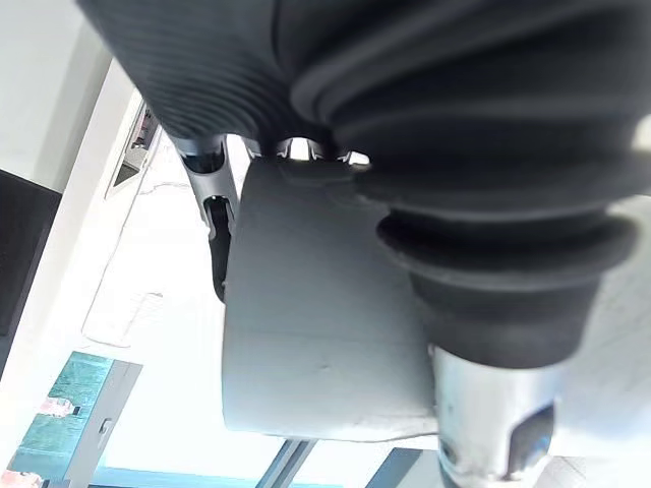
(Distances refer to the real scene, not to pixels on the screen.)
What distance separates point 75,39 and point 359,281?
59.8 centimetres

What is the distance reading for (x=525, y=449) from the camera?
0.064 metres

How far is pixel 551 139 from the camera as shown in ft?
0.136

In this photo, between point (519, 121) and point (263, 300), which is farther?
point (263, 300)

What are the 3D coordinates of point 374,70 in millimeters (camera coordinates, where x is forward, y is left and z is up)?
(48, -6, 28)

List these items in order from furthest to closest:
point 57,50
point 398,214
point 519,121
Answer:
point 57,50
point 398,214
point 519,121

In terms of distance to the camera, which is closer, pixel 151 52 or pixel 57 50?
pixel 151 52

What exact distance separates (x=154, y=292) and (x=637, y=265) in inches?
52.37

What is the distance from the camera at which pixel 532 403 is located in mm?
63

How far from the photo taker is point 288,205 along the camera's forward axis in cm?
8.0

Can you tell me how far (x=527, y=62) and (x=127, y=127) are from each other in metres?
0.659

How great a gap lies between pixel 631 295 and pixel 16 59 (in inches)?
26.79

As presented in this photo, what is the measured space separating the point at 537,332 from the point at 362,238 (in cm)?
4.1

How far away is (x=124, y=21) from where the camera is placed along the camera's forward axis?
0.181 feet

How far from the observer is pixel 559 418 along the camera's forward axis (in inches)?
2.84

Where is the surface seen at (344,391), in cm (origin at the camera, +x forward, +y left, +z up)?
(7.4, -0.3, -3.3)

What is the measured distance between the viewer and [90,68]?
44.5 cm

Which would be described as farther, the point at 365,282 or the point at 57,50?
the point at 57,50

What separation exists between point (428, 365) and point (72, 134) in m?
0.619

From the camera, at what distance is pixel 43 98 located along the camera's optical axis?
44.6cm

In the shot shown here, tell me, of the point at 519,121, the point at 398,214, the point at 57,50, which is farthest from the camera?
the point at 57,50

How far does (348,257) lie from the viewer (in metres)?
0.076

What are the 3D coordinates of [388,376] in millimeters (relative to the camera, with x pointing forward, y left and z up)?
(73, -13, -29)
